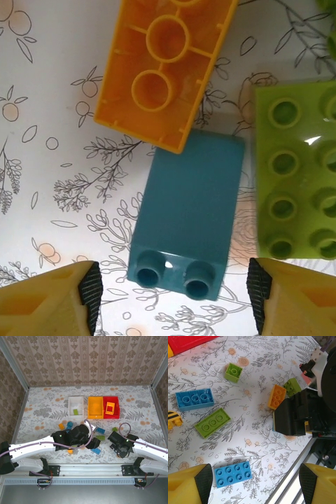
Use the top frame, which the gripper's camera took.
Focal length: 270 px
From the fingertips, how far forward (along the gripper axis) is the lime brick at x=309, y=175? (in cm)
1.0
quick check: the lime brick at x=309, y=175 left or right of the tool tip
right
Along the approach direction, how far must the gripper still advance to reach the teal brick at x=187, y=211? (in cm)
0.7
